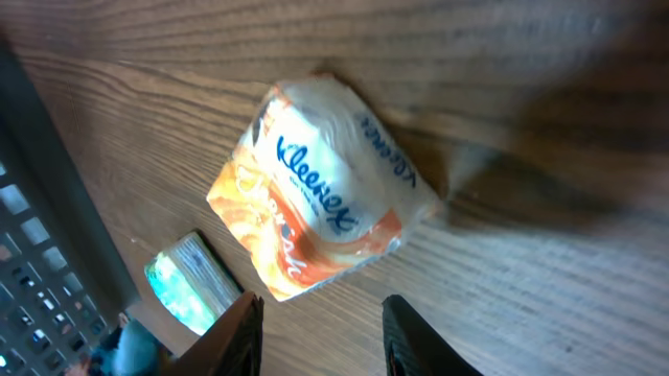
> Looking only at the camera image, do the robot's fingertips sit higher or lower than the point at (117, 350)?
higher
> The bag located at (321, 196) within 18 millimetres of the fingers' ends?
no
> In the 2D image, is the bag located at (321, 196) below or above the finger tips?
above
